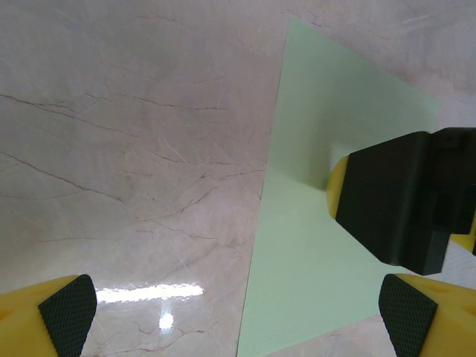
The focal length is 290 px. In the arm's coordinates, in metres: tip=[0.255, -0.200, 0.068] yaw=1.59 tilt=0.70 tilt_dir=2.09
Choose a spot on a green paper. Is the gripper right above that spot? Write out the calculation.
Green paper: pixel (314, 282)
Where the gripper would land: (168, 243)
Gap right in the picture: about 0.104 m
Gap up in the picture: about -0.050 m
Picture right, in the arm's axes = (cos(yaw), sin(yaw)) = (cos(1.59), sin(1.59)) = (-0.019, 1.000)
Picture up, in the arm's axes = (-sin(yaw), cos(yaw)) = (-1.000, -0.019)
Move = gap right * picture right + gap up * picture up = 0.104 * (-0.019, 1.000) + (-0.050) * (-1.000, -0.019) = (0.048, 0.105) m
Goal = tip + move = (0.255, -0.200) + (0.048, 0.105) = (0.303, -0.095) m
Distance to move = sqrt(0.048^2 + 0.105^2) = 0.115 m
Lined up (within 0.02 m)? 0.115 >= 0.02, so no
